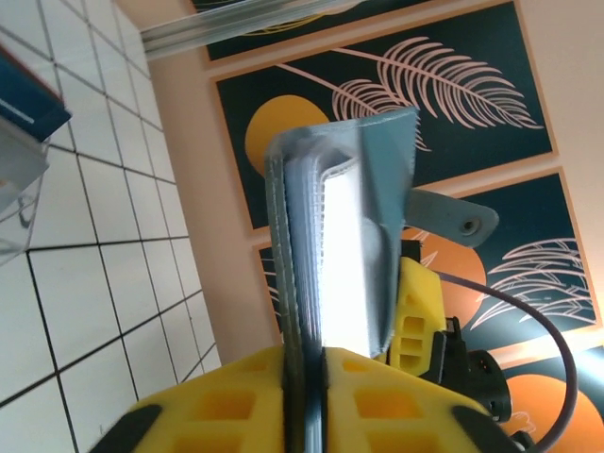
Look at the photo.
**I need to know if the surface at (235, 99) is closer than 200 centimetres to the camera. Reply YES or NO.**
YES.

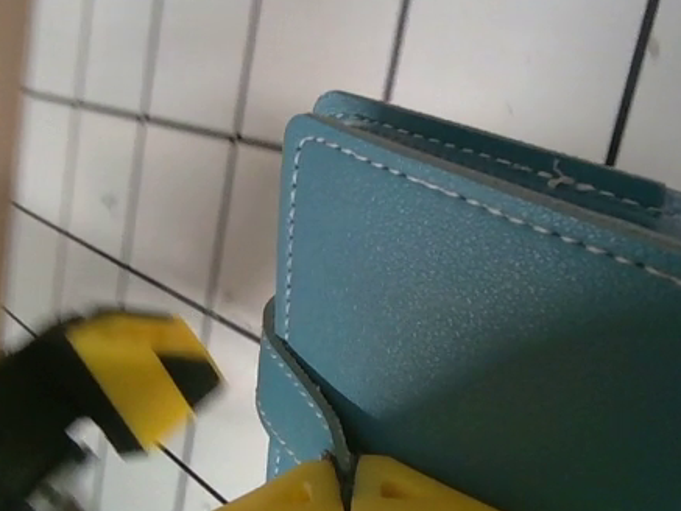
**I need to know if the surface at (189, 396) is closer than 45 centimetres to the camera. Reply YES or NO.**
YES.

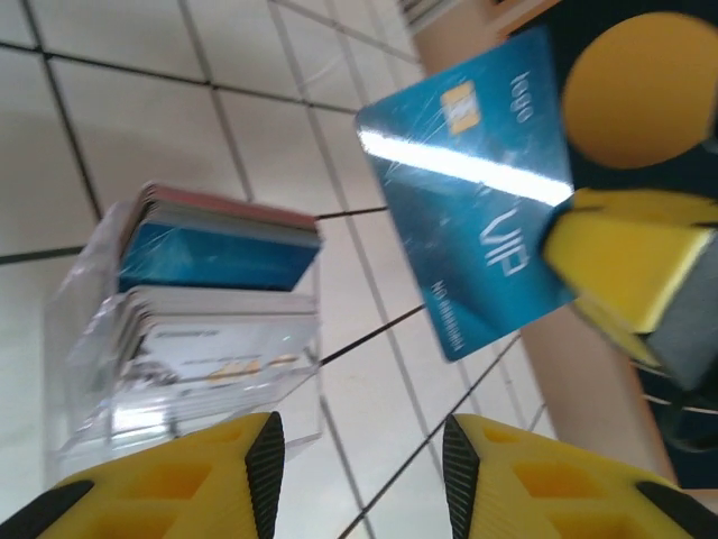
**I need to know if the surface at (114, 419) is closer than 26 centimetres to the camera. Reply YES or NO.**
YES.

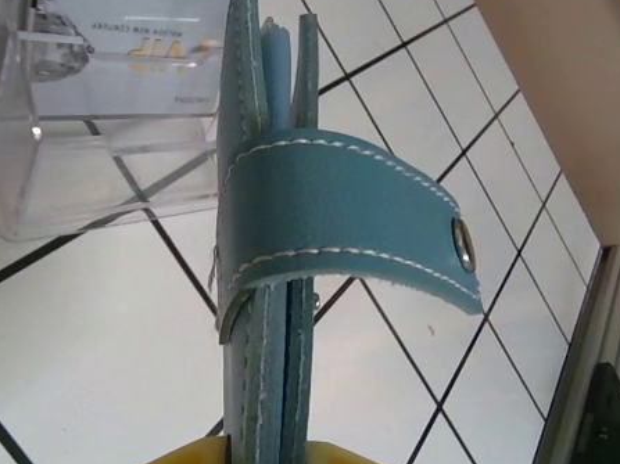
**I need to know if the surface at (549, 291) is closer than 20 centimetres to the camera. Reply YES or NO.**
NO.

